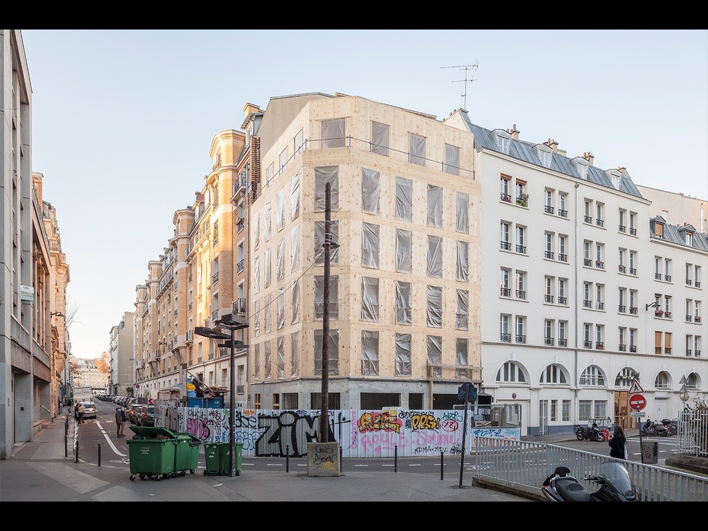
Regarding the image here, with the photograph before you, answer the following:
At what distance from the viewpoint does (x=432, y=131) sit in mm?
40062

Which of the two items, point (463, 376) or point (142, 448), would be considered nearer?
point (142, 448)

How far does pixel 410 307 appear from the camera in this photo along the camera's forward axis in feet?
126

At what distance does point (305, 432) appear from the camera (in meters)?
29.1

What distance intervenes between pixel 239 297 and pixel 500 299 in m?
18.3

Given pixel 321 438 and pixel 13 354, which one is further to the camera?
pixel 13 354

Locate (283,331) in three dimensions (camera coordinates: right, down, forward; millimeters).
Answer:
(-3833, 3577, 39719)

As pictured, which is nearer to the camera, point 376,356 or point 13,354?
point 13,354

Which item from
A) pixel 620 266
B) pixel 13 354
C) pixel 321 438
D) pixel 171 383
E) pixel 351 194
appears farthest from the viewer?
pixel 171 383

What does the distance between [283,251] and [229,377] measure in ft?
53.1

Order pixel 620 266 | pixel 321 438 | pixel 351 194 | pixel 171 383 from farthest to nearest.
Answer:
pixel 171 383, pixel 620 266, pixel 351 194, pixel 321 438

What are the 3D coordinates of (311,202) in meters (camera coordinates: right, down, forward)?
(-2.15, -3.20, 37.19)

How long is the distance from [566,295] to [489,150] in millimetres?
11047

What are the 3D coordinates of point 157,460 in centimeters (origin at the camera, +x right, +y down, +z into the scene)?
(-476, 471, 1766)

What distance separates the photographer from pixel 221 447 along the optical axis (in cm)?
1892

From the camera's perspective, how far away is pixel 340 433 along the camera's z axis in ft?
97.4

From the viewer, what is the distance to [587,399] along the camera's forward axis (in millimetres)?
46625

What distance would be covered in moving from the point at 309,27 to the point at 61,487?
47.1ft

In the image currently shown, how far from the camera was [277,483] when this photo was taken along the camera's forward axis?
696 inches

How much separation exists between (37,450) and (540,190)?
104ft

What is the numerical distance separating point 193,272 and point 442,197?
36.1m

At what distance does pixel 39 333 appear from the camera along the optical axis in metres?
46.8

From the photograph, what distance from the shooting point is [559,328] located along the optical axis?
45719 mm
